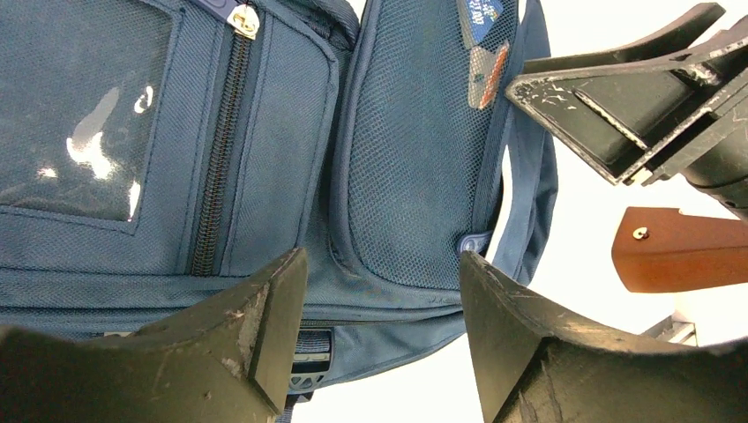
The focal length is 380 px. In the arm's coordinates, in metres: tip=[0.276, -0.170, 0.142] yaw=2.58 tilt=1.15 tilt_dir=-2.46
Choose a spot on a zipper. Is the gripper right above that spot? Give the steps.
Zipper: pixel (245, 19)
Where the gripper would land: (330, 264)
Error right in the picture ≈ -0.054 m
Error up in the picture ≈ 0.091 m
Picture right, in the arm's axes = (cos(yaw), sin(yaw)) = (cos(2.58), sin(2.58)) = (-0.846, 0.533)
Picture up, in the arm's axes = (-sin(yaw), cos(yaw)) = (-0.533, -0.846)
Move = error right · picture right + error up · picture up = -0.054 · (-0.846, 0.533) + 0.091 · (-0.533, -0.846) = (-0.003, -0.106) m
New position = tip + move = (0.276, -0.170) + (-0.003, -0.106) = (0.273, -0.276) m
Length of the move = √((-0.003)² + (-0.106)²) = 0.106 m
Lined up (within 0.02 m)? 0.106 ≥ 0.02, so no
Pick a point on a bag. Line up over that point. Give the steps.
Bag: pixel (219, 143)
Where the gripper would land: (330, 264)
Error right in the picture ≈ -0.057 m
Error up in the picture ≈ 0.044 m
Picture right, in the arm's axes = (cos(yaw), sin(yaw)) = (cos(2.58), sin(2.58)) = (-0.846, 0.533)
Picture up, in the arm's axes = (-sin(yaw), cos(yaw)) = (-0.533, -0.846)
Move = error right · picture right + error up · picture up = -0.057 · (-0.846, 0.533) + 0.044 · (-0.533, -0.846) = (0.025, -0.068) m
New position = tip + move = (0.276, -0.170) + (0.025, -0.068) = (0.301, -0.238) m
Length of the move = √(0.025² + (-0.068)²) = 0.072 m
Lined up already (within 0.02 m)? 0.072 ≥ 0.02, so no
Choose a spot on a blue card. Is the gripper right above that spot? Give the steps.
Blue card: pixel (487, 17)
Where the gripper would land: (330, 264)
Error right in the picture ≈ 0.088 m
Error up in the picture ≈ 0.151 m
Picture right, in the arm's axes = (cos(yaw), sin(yaw)) = (cos(2.58), sin(2.58)) = (-0.846, 0.533)
Picture up, in the arm's axes = (-sin(yaw), cos(yaw)) = (-0.533, -0.846)
Move = error right · picture right + error up · picture up = 0.088 · (-0.846, 0.533) + 0.151 · (-0.533, -0.846) = (-0.155, -0.081) m
New position = tip + move = (0.276, -0.170) + (-0.155, -0.081) = (0.121, -0.251) m
Length of the move = √((-0.155)² + (-0.081)²) = 0.175 m
Lined up (within 0.02 m)? 0.175 ≥ 0.02, so no
